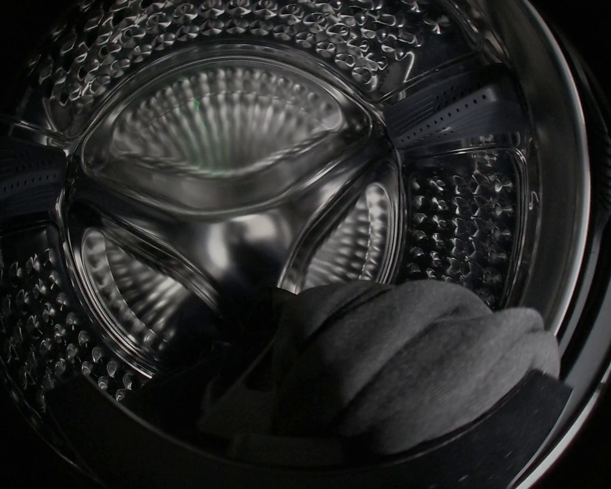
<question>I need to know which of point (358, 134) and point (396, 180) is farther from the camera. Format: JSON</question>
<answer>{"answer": "point (396, 180)"}</answer>
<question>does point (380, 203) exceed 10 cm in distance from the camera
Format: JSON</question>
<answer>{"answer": true}</answer>
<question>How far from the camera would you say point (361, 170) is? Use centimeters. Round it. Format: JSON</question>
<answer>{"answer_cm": 21}</answer>
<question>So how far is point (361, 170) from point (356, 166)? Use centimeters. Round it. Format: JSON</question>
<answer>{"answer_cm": 1}</answer>
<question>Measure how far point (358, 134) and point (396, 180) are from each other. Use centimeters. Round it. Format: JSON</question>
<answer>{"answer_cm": 10}</answer>
